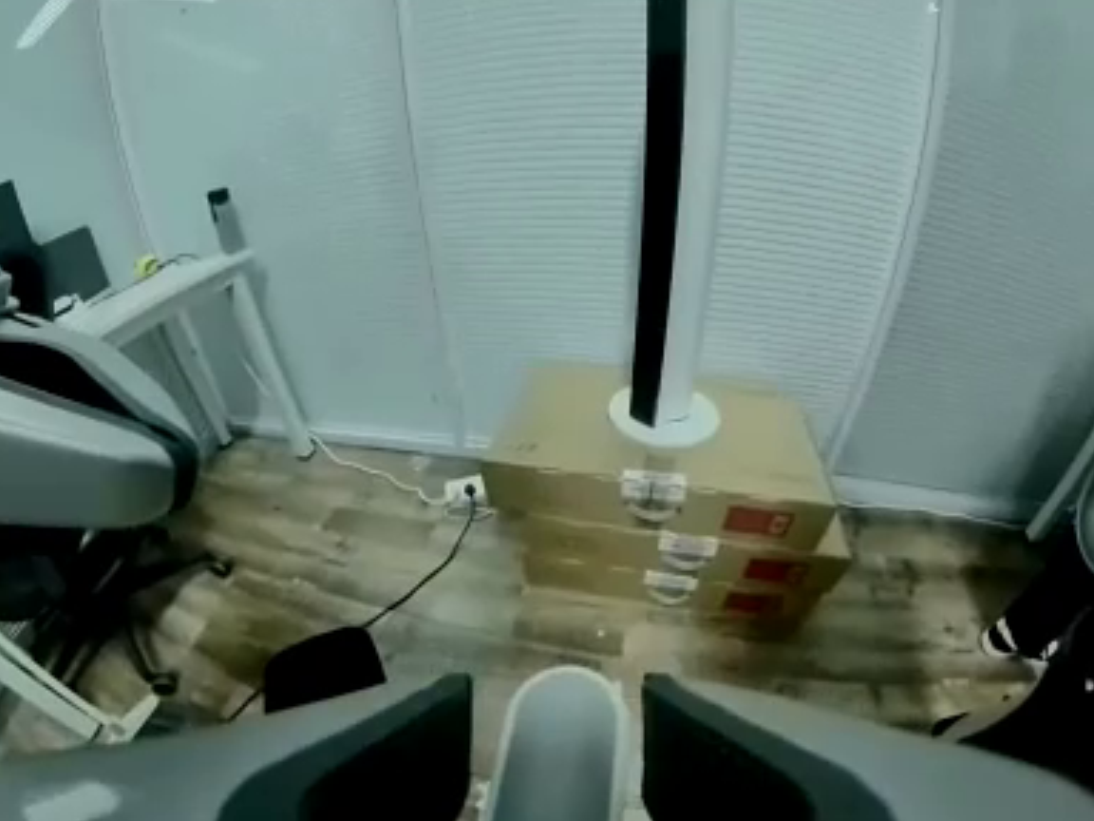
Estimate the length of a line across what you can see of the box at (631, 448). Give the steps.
Physical size ~ 69.4 cm
Endpoints: (498, 431), (826, 475)
Size in the image = sqrt((826 - 498)**2 + (475 - 431)**2) = 331 px
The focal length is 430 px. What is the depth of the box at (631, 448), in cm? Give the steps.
Depth = focal length * physical size / size in the image = 430 * 69.4 / 331 = 90.2 cm
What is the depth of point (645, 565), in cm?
93.4
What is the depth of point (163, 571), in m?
1.029
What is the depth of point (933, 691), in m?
0.774
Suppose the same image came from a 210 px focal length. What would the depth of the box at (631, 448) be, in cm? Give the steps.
Depth = focal length * physical size / size in the image = 210 * 69.4 / 331 = 44.0 cm
